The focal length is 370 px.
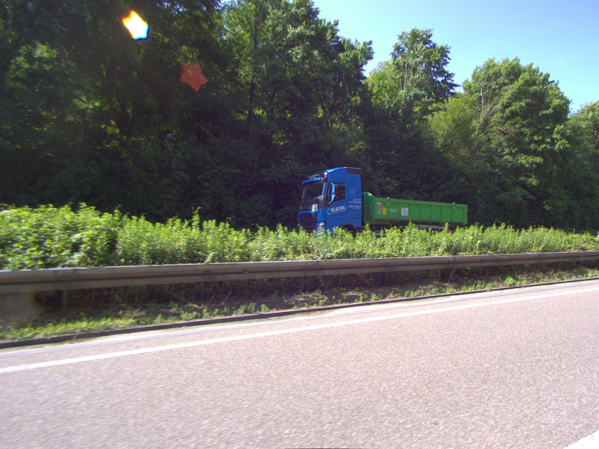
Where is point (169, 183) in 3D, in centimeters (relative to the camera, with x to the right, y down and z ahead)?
(-764, -230, 2240)

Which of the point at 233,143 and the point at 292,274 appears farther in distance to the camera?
the point at 233,143

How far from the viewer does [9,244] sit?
5965mm

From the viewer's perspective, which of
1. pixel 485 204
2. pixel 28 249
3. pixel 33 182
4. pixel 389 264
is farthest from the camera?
pixel 485 204

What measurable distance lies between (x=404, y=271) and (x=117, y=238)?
6208 mm

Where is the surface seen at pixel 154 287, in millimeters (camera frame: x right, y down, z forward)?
(-2452, 1029, 6461)

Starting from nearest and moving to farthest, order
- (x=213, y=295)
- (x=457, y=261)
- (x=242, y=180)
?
(x=213, y=295), (x=457, y=261), (x=242, y=180)

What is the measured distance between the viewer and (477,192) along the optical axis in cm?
3591

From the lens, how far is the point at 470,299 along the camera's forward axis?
755 cm

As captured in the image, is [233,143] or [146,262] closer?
[146,262]

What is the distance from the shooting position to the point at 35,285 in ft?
17.7

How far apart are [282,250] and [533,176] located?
138 ft

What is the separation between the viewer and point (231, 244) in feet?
24.1

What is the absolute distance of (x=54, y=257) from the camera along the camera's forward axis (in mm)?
5832

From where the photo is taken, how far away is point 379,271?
8583 mm

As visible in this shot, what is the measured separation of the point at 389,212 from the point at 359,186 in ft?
7.74

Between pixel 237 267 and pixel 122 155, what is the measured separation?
749 inches

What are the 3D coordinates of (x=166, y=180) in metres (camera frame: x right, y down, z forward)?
(-7.63, -2.41, 21.92)

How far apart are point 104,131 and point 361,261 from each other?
2002cm

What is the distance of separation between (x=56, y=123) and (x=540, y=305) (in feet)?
76.8

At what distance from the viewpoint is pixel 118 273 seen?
19.1 feet

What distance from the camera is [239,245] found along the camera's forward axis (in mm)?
7344
